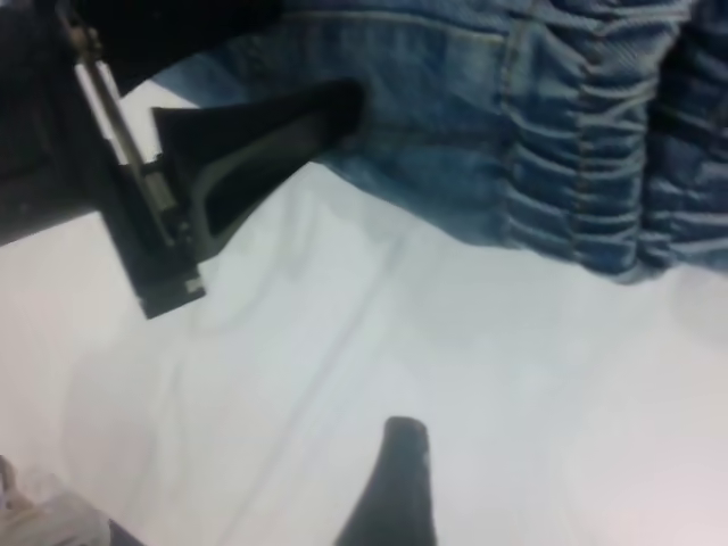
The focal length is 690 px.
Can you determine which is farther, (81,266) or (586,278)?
(81,266)

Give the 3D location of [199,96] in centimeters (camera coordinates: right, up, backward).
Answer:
(-7.0, 8.1, -30.6)

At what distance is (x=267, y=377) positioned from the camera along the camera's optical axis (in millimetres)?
374

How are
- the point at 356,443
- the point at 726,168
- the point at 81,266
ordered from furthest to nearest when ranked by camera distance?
the point at 81,266
the point at 356,443
the point at 726,168

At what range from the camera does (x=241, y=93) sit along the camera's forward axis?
286 millimetres

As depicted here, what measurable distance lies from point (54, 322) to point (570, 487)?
0.51 metres

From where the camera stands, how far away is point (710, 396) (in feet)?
0.71

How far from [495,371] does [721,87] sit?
135 millimetres

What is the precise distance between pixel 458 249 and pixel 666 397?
0.298 ft

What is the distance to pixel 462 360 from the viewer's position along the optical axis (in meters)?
0.28

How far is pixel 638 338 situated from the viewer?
0.23 metres

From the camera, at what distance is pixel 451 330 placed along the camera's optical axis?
28.3 centimetres

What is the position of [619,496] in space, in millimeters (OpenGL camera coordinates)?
(36, -30, -96)

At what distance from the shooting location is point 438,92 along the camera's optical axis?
0.21 meters

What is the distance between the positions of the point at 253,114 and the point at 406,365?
0.13 m

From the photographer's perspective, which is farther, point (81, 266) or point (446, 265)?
point (81, 266)

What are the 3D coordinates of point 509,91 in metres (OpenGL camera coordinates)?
(0.042, 0.052, -0.194)

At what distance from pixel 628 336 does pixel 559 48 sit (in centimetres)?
10.4

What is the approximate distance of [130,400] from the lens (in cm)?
48.3

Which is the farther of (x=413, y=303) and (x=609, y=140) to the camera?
(x=413, y=303)

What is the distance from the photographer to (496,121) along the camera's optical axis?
203 mm

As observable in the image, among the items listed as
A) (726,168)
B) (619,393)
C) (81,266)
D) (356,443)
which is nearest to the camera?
(726,168)

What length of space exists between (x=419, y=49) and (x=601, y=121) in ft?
0.21
